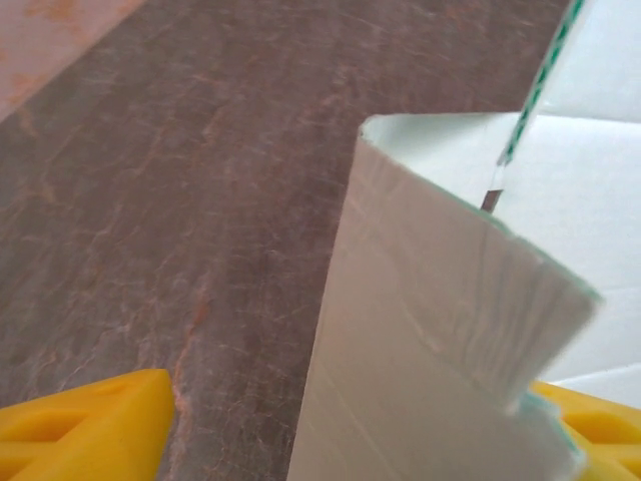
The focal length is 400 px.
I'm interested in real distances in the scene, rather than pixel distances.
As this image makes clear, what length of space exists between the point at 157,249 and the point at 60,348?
0.320 feet

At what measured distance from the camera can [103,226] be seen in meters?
0.316

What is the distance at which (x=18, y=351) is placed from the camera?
0.281 meters

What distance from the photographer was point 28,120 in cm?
34.5

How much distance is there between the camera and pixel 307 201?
13.04 inches

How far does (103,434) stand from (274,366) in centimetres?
22.8

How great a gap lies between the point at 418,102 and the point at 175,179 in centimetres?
23.2

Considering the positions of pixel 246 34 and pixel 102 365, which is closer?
pixel 102 365

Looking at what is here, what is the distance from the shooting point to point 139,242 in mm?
313

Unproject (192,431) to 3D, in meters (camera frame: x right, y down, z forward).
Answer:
(-0.085, 0.131, 0.269)

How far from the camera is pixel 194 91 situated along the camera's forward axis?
364mm

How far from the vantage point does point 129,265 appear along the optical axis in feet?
1.004

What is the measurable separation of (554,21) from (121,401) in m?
0.521

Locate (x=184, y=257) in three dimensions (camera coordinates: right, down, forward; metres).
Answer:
(-0.103, 0.012, 0.310)

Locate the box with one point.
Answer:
(420, 331)

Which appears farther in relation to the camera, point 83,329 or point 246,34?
point 246,34

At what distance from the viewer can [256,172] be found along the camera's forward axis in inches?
13.32

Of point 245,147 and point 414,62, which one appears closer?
point 245,147
